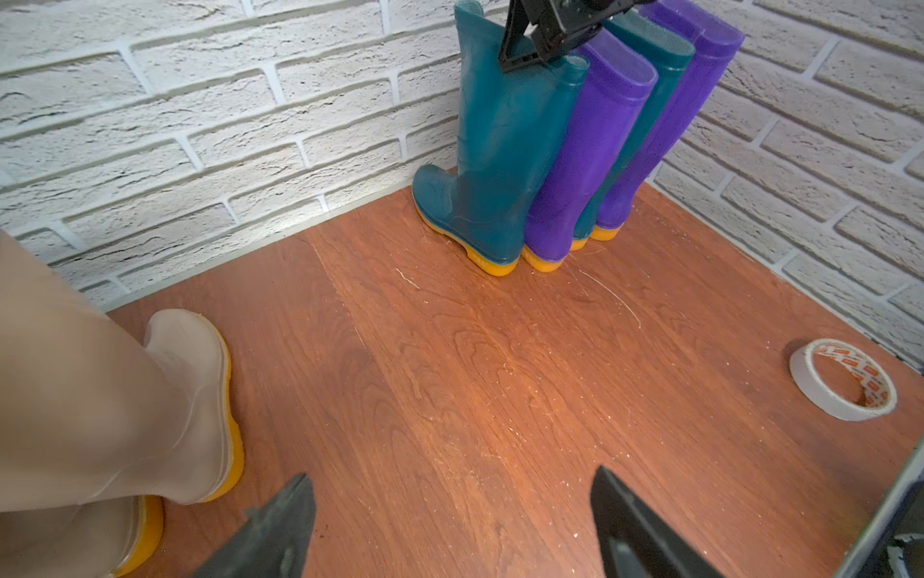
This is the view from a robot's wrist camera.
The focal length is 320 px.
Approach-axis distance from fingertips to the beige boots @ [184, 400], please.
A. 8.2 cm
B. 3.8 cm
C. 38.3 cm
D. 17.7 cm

D. 17.7 cm

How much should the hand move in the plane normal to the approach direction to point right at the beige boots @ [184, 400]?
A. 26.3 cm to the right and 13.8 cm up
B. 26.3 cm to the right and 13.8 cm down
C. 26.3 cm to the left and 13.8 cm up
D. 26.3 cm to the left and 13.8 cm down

D. 26.3 cm to the left and 13.8 cm down

